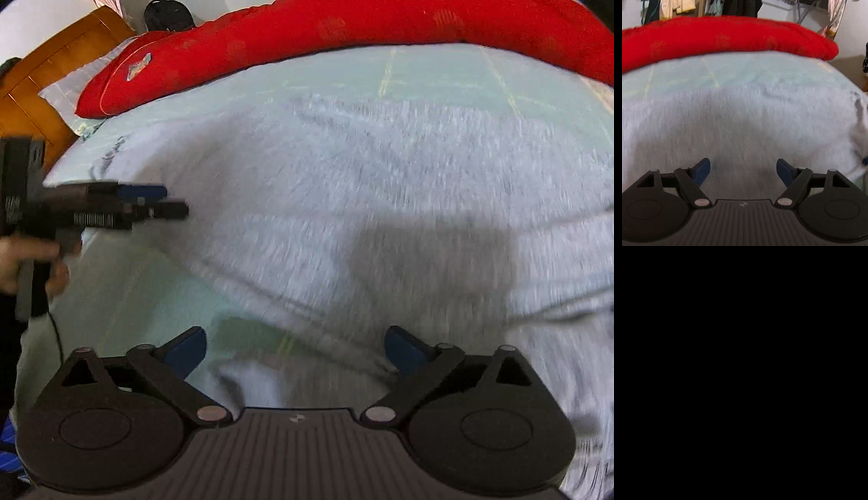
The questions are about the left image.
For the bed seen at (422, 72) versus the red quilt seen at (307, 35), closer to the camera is the bed.
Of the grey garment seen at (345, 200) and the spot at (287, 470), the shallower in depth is the spot at (287, 470).
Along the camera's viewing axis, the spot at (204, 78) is 0.50 meters out.
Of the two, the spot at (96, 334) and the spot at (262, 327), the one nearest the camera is the spot at (262, 327).
